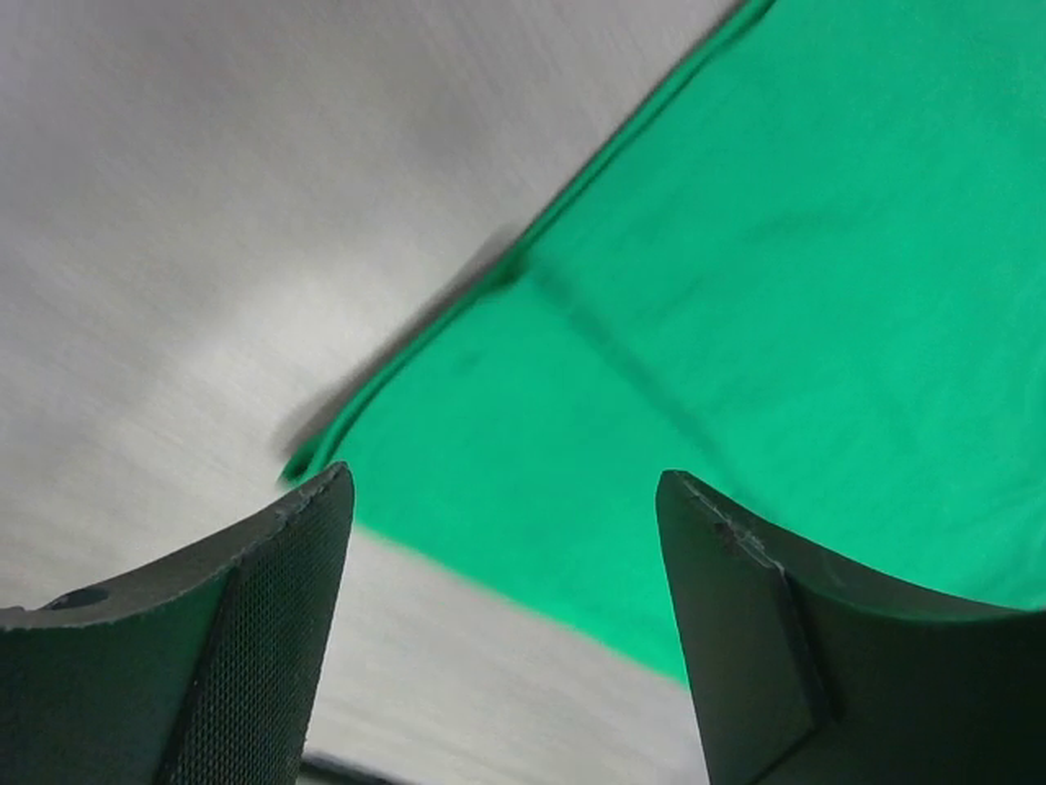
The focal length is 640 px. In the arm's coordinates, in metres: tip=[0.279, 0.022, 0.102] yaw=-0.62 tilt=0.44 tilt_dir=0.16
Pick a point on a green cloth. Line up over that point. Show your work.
Green cloth: pixel (778, 298)
Spot straight below the gripper: (426, 312)
Offset right in the picture ≈ 0.146 m
Offset up in the picture ≈ -0.012 m (as if seen from straight overhead; perspective puts the point's pixel above the landing spot)
Picture right, in the arm's axes = (cos(yaw), sin(yaw)) = (cos(-0.62), sin(-0.62)) = (0.814, -0.581)
Picture up, in the arm's axes = (-sin(yaw), cos(yaw)) = (0.581, 0.814)
Move = offset right × picture right + offset up × picture up = 0.146 × (0.814, -0.581) + (-0.012) × (0.581, 0.814) = (0.112, -0.095) m
Goal = tip + move = (0.279, 0.022) + (0.112, -0.095) = (0.391, -0.073) m
Length of the move = √(0.112² + (-0.095)²) = 0.147 m
Lined up before the move (within 0.02 m)? 0.147 ≥ 0.02, so no
